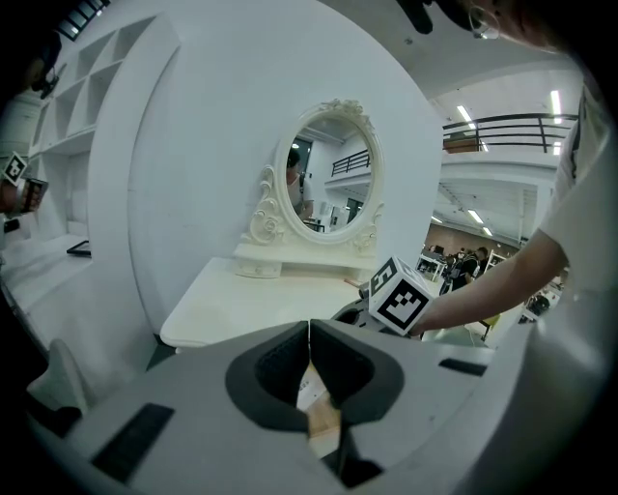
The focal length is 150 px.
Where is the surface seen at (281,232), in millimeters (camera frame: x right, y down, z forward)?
(-112, -67, 630)

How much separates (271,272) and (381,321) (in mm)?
446

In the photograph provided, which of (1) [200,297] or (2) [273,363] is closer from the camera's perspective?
(2) [273,363]

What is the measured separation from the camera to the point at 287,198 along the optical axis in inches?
23.03

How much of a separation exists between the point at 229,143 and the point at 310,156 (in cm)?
35.9

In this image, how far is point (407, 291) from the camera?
0.504ft

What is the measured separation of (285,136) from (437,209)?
513.8 cm

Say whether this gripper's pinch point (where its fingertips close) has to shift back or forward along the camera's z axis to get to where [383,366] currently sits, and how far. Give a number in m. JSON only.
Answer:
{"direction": "back", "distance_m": 0.062}

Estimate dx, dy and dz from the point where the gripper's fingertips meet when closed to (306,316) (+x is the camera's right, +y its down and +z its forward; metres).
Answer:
(-0.010, 0.143, 0.283)

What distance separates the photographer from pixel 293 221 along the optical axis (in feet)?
2.032

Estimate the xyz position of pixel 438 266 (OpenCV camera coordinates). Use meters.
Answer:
(4.395, 0.622, 3.878)

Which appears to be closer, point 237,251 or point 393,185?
point 237,251

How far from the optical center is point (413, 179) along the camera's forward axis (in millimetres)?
772

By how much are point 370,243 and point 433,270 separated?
17.346ft

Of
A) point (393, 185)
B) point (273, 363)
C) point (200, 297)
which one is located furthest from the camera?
point (393, 185)

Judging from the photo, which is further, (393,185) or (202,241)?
(393,185)

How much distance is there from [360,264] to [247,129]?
807mm

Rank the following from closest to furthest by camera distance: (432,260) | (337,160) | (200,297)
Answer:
(200,297)
(337,160)
(432,260)

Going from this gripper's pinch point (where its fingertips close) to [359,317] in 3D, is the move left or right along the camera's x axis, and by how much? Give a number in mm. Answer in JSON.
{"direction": "right", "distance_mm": 77}

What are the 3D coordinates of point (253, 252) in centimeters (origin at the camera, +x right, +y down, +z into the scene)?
(-20.3, 1.9, 53.2)

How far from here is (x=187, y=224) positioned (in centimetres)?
54.6

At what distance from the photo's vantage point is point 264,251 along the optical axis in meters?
0.565

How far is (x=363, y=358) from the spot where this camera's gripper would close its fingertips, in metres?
0.056

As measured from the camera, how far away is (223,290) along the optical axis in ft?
1.355

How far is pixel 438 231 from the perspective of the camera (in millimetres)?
4036

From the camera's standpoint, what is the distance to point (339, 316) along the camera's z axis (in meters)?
0.260

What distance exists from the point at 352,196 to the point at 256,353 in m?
0.774
